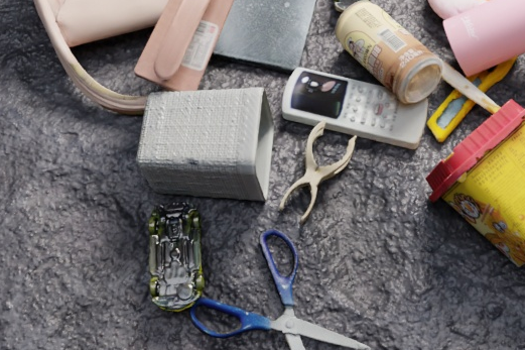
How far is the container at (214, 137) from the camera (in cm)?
89.7
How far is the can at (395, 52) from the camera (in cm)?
96.3
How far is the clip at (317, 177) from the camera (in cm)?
91.4
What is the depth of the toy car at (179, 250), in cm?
86.4
